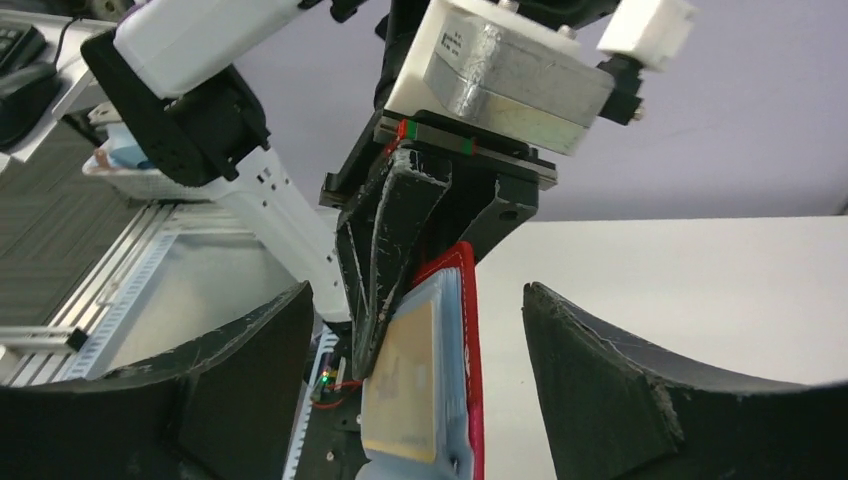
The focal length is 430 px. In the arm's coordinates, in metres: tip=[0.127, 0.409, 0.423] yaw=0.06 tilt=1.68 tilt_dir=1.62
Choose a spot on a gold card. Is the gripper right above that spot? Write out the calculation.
Gold card: pixel (398, 419)
Going straight down, the gripper lands at: (421, 318)
Offset right in the image ≈ -0.011 m
Offset up in the image ≈ -0.023 m
Image right, in the arm's axes = (cos(yaw), sin(yaw)) = (cos(0.06), sin(0.06)) = (0.998, 0.060)
Image up, in the arm's axes = (-sin(yaw), cos(yaw)) = (-0.060, 0.998)
Move = offset right × image right + offset up × image up = -0.011 × (0.998, 0.060) + (-0.023) × (-0.060, 0.998) = (-0.010, -0.024) m
Target = tip + move = (0.127, 0.409) + (-0.010, -0.024) = (0.117, 0.385) m
Distance to move = √((-0.010)² + (-0.024)²) = 0.026 m
Lined up (within 0.02 m)? 0.026 ≥ 0.02, so no
